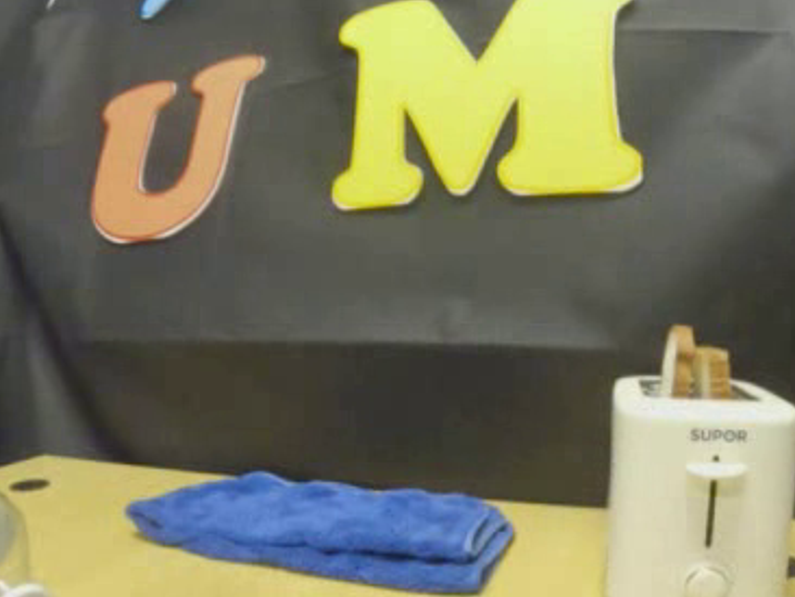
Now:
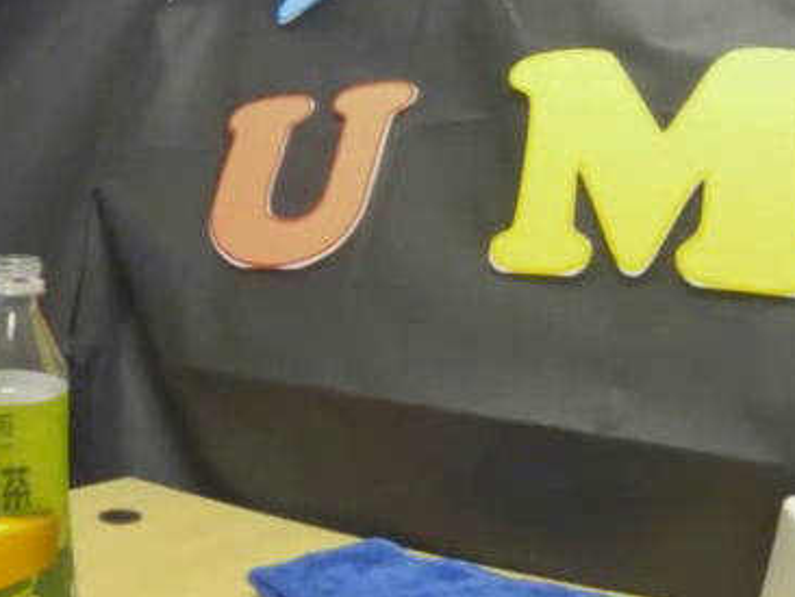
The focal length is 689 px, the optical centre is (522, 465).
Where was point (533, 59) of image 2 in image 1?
[360, 16]
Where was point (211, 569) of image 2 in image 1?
[104, 516]
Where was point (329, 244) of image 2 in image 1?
[194, 209]
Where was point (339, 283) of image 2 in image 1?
[206, 243]
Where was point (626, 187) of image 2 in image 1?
[448, 116]
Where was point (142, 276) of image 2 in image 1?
[37, 266]
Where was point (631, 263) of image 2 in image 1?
[457, 183]
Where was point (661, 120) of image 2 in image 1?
[475, 51]
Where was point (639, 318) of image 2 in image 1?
[473, 232]
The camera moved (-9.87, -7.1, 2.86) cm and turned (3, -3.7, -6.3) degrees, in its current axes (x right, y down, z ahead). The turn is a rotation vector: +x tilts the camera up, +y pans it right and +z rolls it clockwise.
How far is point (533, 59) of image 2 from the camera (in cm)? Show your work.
Match in image 1: (360, 16)
Lens distortion: too large to triangulate
Depth by eye ≈ 66.0 cm
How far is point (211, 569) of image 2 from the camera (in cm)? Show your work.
Match in image 1: (104, 516)
Lens distortion: too large to triangulate
Depth by eye ≈ 63.3 cm
